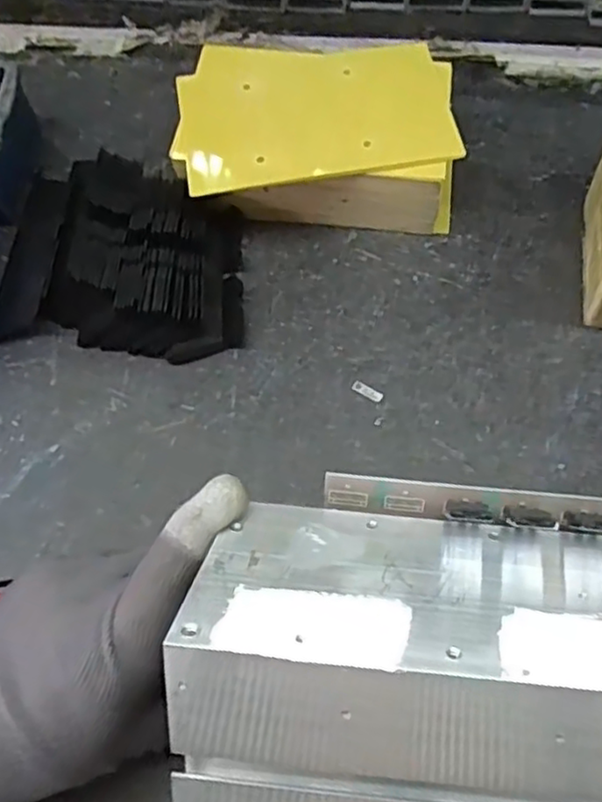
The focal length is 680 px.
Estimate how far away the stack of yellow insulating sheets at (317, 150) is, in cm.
43.4
